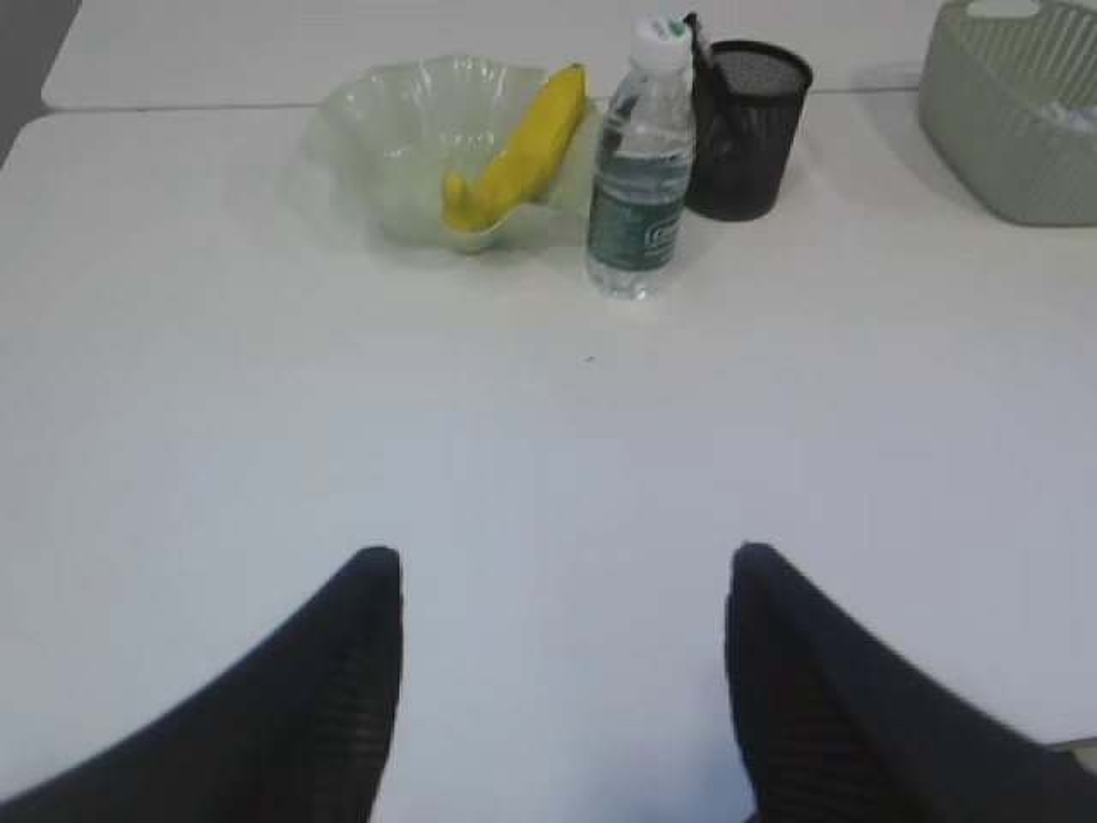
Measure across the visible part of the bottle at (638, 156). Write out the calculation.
Real span: about 5.5 cm
Endpoints: (599, 152), (691, 163)
Span in pixels = sqrt((691 - 599)^2 + (163 - 152)^2) = 93 px
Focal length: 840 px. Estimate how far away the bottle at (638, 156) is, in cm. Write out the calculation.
Distance = focal length * real span / span in pixels = 840 * 5.5 / 93 = 49.7 cm
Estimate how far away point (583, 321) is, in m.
0.56
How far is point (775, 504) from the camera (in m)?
0.47
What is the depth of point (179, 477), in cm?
46.1
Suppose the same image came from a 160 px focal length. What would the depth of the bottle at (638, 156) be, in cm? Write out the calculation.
Distance = focal length * real span / span in pixels = 160 * 5.5 / 93 = 9.5 cm
